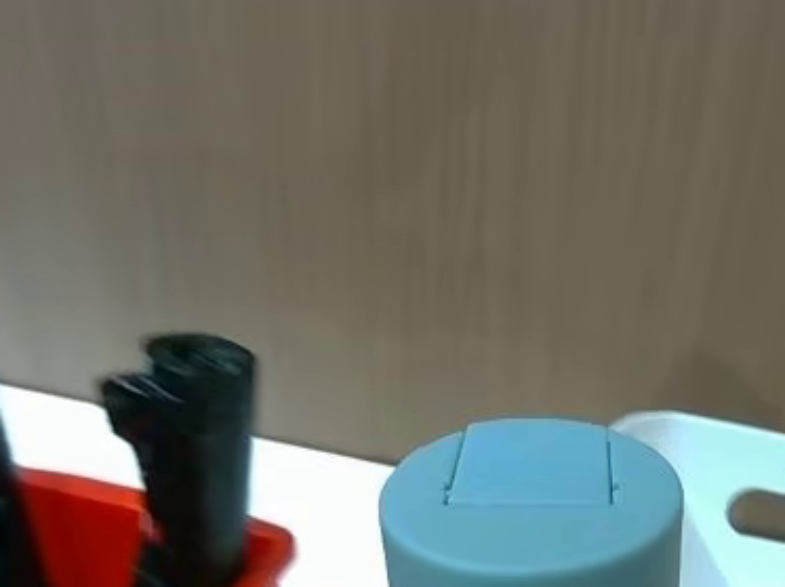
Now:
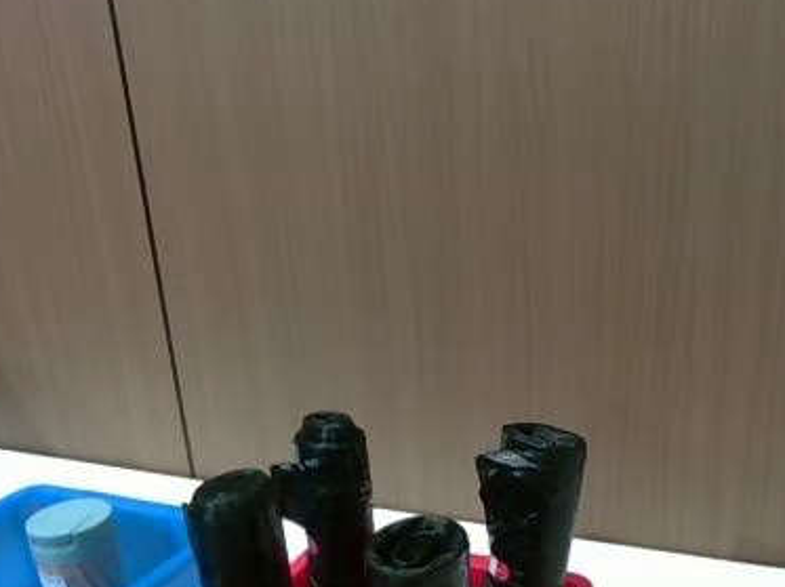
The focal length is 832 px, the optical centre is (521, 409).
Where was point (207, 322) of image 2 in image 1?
out of view
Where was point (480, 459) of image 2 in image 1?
[109, 385]
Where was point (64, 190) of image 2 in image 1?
out of view
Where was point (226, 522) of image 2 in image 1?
out of view
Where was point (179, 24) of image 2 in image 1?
out of view
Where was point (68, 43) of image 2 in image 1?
out of view
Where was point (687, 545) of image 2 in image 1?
hidden
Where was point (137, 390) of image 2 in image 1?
out of view
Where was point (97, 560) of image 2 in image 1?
out of view
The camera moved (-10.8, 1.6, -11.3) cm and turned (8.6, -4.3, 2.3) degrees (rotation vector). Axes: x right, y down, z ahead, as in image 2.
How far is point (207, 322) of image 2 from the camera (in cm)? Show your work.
Same point in image 1: out of view, so can't triangulate
Estimated depth ≈ 70.1 cm
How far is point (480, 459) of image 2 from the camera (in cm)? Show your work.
Same point in image 1: (109, 385)
Lens distortion: small
With the camera's turn undone = (109, 385) rotated by (-8.6, 4.3, -2.3) degrees = (183, 524)
Disparity in x = 183 − 480 = -297 px
Pixels from centre = 183 − 521 = -338 px
Depth = (focal length × move right − pixels from centre × move ahead) ÷ disparity = (832 × (-10.8) − (-338) × (-11.3)) ÷ (-297) = (-8985.6 − 3819.4) ÷ (-297) = -12805 ÷ (-297) = 43.1 cm
